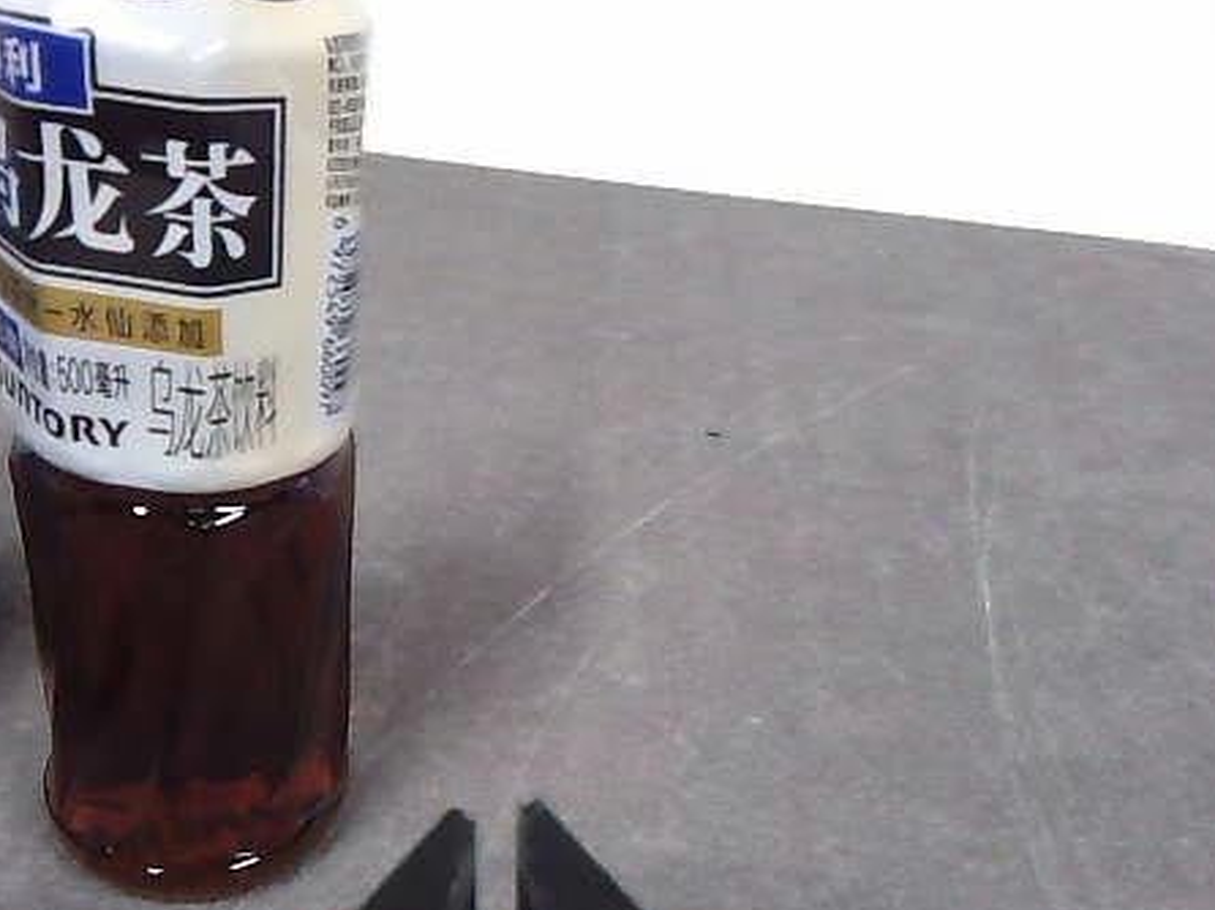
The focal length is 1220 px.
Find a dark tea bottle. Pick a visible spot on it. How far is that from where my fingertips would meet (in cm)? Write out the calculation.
Where the fingertips would meet: at (500, 849), depth ≈ 12.3 cm
Dark tea bottle: at (162, 55), depth ≈ 16.2 cm
Forward = object depth − fingertip depth = 16.2 − 12.3 = 3.9 cm
Right of the fingertips ≈ -4.4 cm
Down from the fingertips ≈ -9.5 cm
Straight-line distance = √(forward² + right² + down²) = √(3.9² + (-4.4)² + (-9.5)²) = 11.2 cm
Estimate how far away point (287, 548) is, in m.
0.213
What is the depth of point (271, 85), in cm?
16.7
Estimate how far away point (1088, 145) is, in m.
0.654
